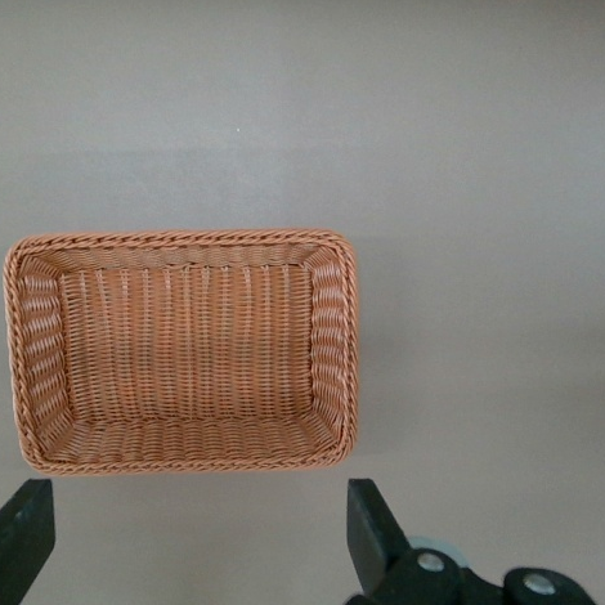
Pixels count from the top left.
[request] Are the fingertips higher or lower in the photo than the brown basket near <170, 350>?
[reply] The fingertips are lower in the photo.
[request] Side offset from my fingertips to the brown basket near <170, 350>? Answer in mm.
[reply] From here, 59 millimetres left.
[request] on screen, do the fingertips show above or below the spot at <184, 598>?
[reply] The fingertips appear above the spot at <184, 598> in the frame.
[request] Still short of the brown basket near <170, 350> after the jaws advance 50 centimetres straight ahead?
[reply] no
